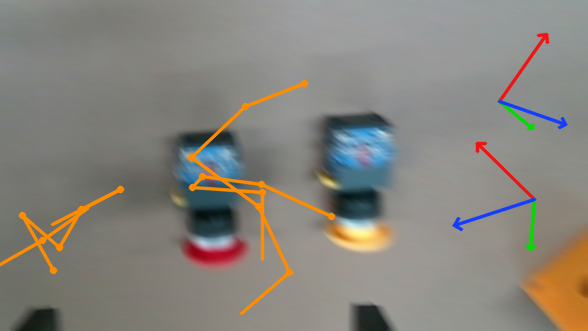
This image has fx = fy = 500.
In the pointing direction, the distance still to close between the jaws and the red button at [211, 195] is 12.5 cm.
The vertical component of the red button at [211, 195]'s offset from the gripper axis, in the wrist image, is 0.9 cm up.
